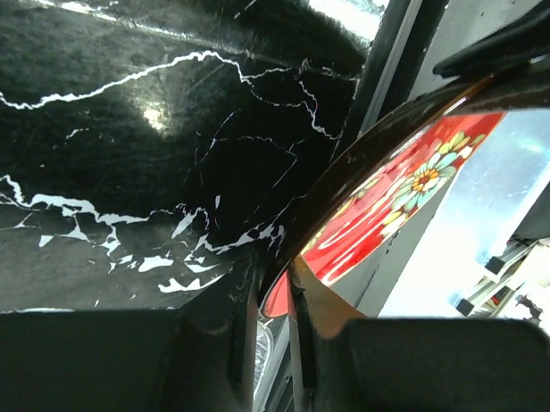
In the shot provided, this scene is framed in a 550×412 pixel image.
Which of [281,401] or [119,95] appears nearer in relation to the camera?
[119,95]

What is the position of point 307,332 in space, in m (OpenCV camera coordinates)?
(0.006, 0.025, 0.068)

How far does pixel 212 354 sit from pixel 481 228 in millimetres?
503

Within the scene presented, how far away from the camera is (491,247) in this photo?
575 mm

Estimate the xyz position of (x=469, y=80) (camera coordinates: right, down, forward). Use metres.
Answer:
(0.060, -0.039, 0.107)

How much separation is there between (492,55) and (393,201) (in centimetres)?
11.9

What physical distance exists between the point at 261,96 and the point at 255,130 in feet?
0.04

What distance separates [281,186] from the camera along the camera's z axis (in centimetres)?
16.6

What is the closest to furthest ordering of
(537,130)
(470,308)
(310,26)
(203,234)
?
(310,26), (203,234), (537,130), (470,308)

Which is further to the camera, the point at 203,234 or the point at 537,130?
the point at 537,130

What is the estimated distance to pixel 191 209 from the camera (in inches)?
5.49

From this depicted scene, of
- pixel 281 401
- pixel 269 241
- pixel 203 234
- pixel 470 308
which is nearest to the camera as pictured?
pixel 203 234

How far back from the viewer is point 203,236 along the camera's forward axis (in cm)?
15.1

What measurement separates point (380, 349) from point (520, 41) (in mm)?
97

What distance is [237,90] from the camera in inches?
4.88

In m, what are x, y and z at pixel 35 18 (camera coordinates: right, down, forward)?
(-0.055, -0.043, 0.081)

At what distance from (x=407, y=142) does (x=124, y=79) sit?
8.4cm

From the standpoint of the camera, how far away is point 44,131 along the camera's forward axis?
94 millimetres

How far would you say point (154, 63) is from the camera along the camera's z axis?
10.2cm

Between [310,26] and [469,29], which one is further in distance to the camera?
[469,29]

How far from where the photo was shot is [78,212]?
11.1cm

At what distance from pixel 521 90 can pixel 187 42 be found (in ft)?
0.32

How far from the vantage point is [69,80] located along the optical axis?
0.09 meters
